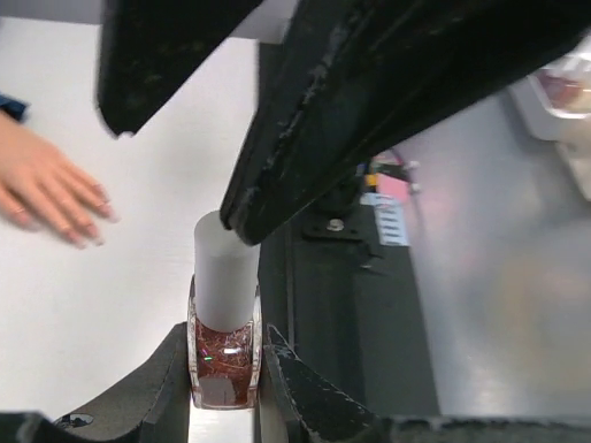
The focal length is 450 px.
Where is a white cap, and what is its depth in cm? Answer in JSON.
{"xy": [227, 264], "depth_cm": 10.5}
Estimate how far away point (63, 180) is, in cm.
46.4
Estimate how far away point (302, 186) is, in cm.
8.3
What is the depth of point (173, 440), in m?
0.092
